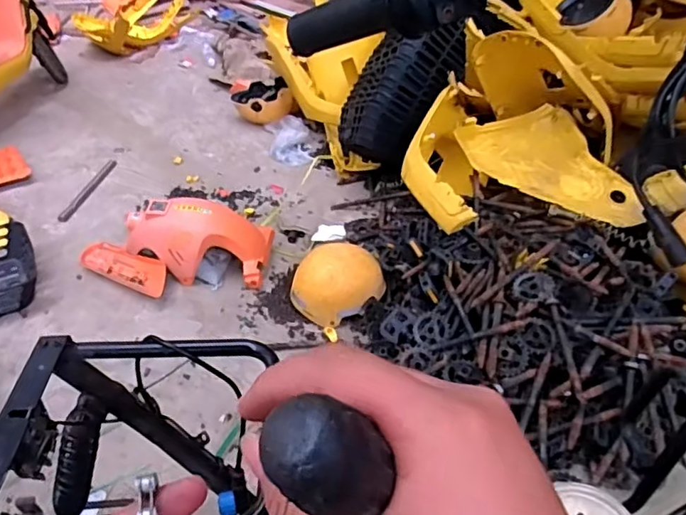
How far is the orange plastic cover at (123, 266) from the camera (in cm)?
175.5
